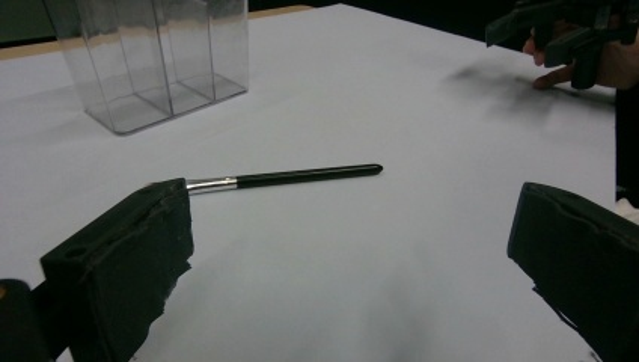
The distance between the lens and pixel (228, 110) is 28.6 centimeters.
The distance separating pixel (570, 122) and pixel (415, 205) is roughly 25.8 centimeters.
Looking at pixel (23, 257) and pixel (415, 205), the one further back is pixel (415, 205).
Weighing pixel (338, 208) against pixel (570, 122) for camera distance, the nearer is pixel (338, 208).
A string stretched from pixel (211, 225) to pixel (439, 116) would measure 24.6 centimeters.
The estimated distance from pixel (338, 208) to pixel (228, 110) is 14.6 centimeters.
